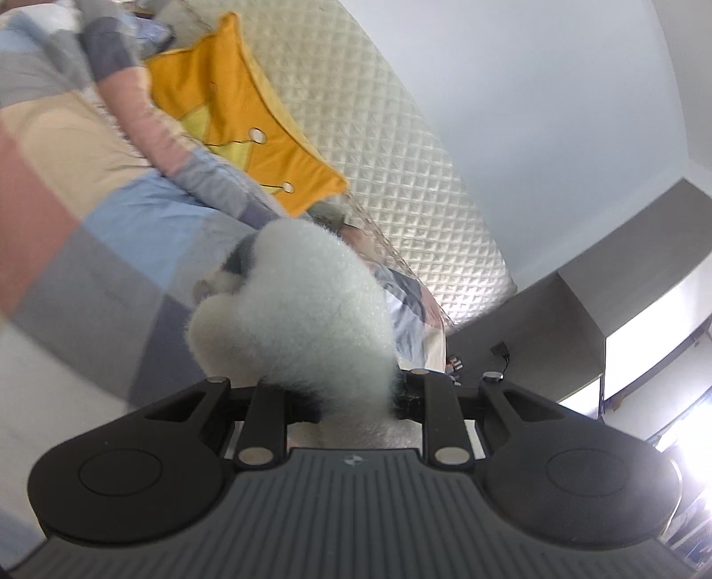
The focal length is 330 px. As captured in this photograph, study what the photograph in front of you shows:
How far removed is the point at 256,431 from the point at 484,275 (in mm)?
1406

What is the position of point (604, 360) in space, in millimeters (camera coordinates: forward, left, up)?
(1195, -1155, -374)

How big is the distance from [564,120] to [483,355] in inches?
49.99

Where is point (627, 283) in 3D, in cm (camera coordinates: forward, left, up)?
(111.5, -120.5, -1.6)

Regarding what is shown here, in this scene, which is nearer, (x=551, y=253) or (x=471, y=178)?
(x=471, y=178)

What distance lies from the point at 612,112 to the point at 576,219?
563 millimetres

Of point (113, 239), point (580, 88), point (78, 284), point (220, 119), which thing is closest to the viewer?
point (78, 284)

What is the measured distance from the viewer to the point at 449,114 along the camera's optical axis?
1.06 metres

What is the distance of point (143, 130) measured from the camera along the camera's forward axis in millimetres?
471

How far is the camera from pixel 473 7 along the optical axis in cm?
81.1

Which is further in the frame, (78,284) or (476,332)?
(476,332)

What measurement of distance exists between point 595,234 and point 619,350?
600 mm

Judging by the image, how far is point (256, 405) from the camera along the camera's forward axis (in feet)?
0.27

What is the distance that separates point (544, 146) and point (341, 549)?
1465 millimetres

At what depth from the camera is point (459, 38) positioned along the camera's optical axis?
0.89 meters

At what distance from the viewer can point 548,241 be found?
139.9 centimetres

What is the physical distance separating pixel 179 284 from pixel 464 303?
4.033ft

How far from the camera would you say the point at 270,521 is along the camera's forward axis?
0.140 feet

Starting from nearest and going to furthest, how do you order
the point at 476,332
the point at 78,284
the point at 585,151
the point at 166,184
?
the point at 78,284
the point at 166,184
the point at 585,151
the point at 476,332

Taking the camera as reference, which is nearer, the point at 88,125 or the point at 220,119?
the point at 88,125

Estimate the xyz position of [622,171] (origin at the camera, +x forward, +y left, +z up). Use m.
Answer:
(1.167, -1.298, 0.529)

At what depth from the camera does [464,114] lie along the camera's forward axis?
1061 millimetres

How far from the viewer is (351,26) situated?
78.8 cm
